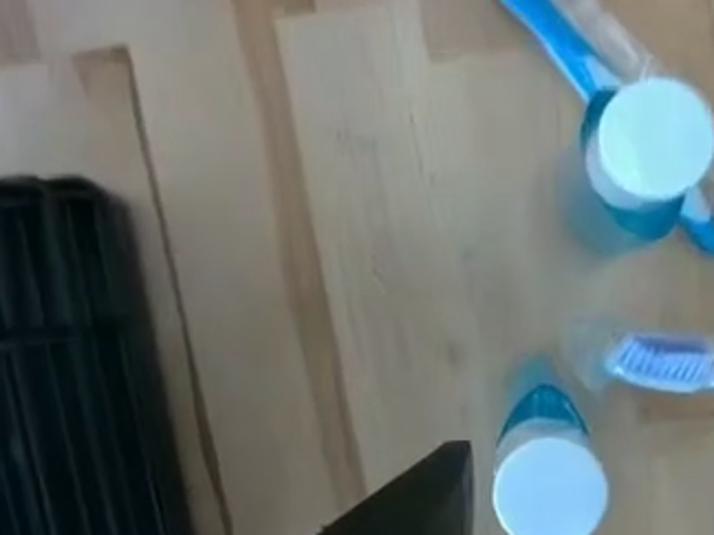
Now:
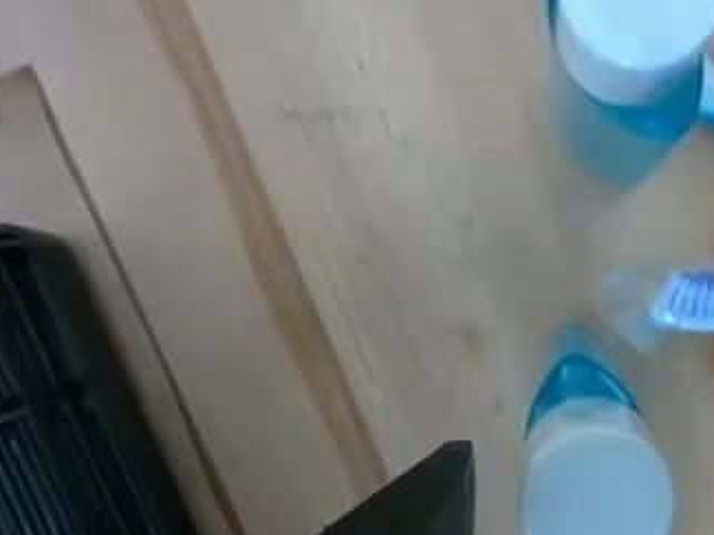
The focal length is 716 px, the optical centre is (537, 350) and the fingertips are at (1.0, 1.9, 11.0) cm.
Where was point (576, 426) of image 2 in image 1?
[543, 438]
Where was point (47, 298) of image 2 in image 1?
[101, 246]
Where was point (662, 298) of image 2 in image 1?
[615, 353]
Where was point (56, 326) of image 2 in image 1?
[105, 272]
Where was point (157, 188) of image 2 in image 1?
[213, 173]
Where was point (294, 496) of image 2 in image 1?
[272, 455]
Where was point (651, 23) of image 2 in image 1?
[655, 167]
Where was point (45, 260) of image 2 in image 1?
[105, 214]
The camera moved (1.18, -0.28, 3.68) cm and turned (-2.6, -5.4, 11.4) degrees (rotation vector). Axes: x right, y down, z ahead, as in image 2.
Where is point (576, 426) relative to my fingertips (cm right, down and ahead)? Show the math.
In image 1: (543, 438)
Lens distortion: small
Corrected for the turn = (543, 438) rotated by (2.6, 5.4, -11.4) degrees = (624, 396)
Shift in x = 624 - 576 = 48 px
Pixels from centre = 624 - 537 = 87 px
Depth = (focal length * move right - pixels from centre * move ahead) / shift = (716 * 1.18 - 87 * 3.68) / 48 = (844.88 - 320.16) / 48 = 524.72 / 48 = 10.9 cm
Right of the camera = (x - centre x) * depth / focal length = (576 - 537) * 10.9 / 716 = 0.6 cm
Down from the camera = (y - centre y) * depth / focal length = (426 - 350) * 10.9 / 716 = 1.2 cm
From the fingertips = (right, down, depth) - fingertips = (0.6, 1.2, 10.9) - (1.0, 1.9, 11.0) = (-0.4, -0.7, -0.1) cm
Would closing now pinch that exact spot? yes
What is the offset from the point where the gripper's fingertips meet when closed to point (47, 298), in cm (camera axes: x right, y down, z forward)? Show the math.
In image 1: (101, 246)
Lens distortion: small
Corrected for the turn = (101, 246) rotated by (2.6, 5.4, -11.4) degrees = (172, 297)
Shift in x = 172 - 47 = 125 px
Pixels from centre = 172 - 537 = -365 px
Depth = (focal length * move right - pixels from centre * move ahead) / shift = (716 * 1.18 - (-365) * 3.68) / 125 = (844.88 - (-1343.2)) / 125 = 2188.08 / 125 = 17.5 cm
Right of the camera: about -12.2 cm
Down from the camera: about -1.3 cm
From the fingertips = (right, down, depth) - fingertips = (-12.2, -1.3, 17.5) - (1.0, 1.9, 11.0) = (-13.2, -3.2, 6.5) cm
Would closing now pinch that exact spot? no
